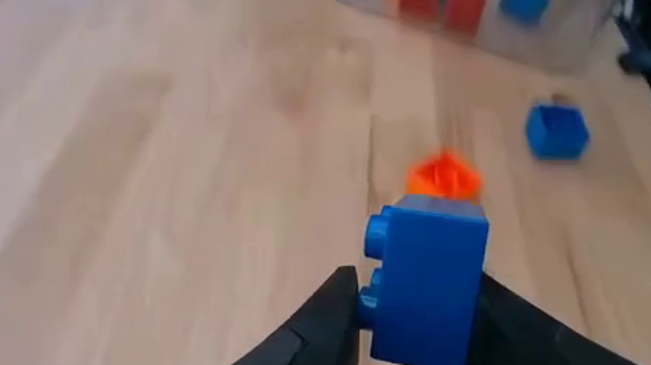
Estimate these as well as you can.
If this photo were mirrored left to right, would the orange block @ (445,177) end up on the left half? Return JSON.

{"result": "yes"}

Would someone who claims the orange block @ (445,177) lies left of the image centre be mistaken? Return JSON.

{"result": "yes"}

